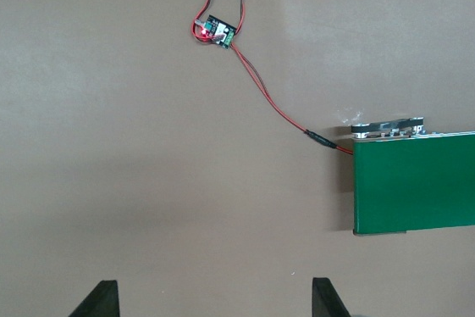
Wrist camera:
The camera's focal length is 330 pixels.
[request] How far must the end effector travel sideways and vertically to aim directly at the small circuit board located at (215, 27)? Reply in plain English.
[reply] To face the small circuit board located at (215, 27) head-on, the hand should translate 2.6 centimeters left and 24.3 centimeters up.
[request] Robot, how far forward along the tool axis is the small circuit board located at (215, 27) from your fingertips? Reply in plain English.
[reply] The forward offset of the small circuit board located at (215, 27) from the gripper's fingertips along the approach axis is 37.7 centimeters.
